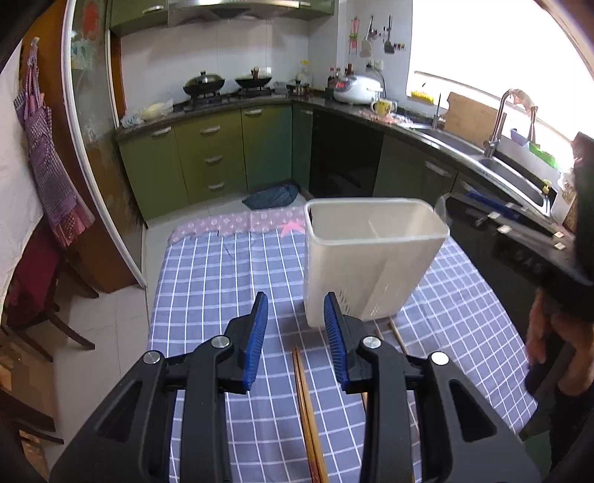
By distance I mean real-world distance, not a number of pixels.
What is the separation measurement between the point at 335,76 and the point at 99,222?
1911 mm

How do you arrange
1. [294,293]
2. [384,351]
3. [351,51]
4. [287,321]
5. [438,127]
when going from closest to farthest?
[384,351]
[287,321]
[294,293]
[438,127]
[351,51]

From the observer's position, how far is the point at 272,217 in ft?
1.52

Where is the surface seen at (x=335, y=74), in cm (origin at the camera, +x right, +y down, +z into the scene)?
(33.3, -139.9, 149.7)

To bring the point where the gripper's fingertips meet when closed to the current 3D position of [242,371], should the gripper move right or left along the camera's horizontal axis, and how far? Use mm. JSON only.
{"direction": "left", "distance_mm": 18}

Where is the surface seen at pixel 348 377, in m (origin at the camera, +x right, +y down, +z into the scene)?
(0.017, 0.043, 0.063)

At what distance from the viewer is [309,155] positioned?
155.7cm

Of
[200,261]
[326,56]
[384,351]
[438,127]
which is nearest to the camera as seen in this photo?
[384,351]

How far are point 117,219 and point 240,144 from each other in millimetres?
983

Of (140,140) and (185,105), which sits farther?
(185,105)

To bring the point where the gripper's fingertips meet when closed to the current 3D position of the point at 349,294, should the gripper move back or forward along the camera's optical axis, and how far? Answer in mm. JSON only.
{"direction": "forward", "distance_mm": 103}

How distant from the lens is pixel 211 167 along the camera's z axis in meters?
1.52

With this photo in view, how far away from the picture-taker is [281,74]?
1714 millimetres

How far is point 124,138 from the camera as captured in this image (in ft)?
3.41

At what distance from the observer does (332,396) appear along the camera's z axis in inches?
8.59

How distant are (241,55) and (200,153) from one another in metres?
1.02

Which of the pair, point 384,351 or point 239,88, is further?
point 239,88

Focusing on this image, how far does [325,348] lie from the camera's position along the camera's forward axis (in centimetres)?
26.6

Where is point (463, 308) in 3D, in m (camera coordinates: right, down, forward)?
(0.284, 0.109, 0.297)

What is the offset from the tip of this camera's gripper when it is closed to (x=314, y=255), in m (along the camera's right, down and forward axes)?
(0.017, -0.025, 0.063)

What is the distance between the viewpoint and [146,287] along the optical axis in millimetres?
1149

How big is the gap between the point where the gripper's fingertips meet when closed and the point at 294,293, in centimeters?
20.2

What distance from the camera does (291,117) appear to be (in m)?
1.55

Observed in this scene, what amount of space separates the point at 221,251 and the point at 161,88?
183.1cm

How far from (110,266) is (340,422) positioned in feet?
4.45

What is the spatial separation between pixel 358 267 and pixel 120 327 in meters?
1.34

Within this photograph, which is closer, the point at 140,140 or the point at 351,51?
the point at 140,140
